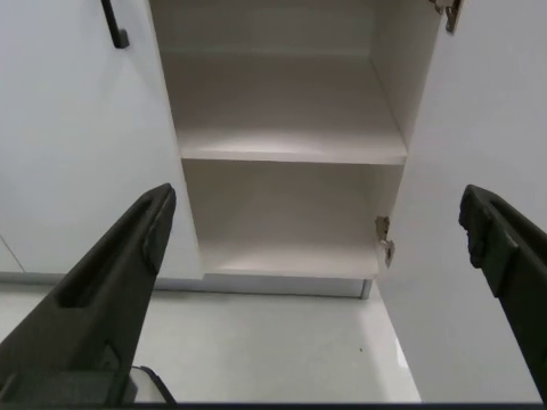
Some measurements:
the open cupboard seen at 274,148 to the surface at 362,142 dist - 5.9 inches
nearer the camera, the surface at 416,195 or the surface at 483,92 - The surface at 483,92
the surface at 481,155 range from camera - 15.1 inches
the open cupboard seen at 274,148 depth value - 23.9 inches
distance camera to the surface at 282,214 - 34.8 inches
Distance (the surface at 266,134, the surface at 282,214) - 11.2 inches
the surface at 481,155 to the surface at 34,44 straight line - 22.5 inches
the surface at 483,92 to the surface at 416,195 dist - 8.1 inches
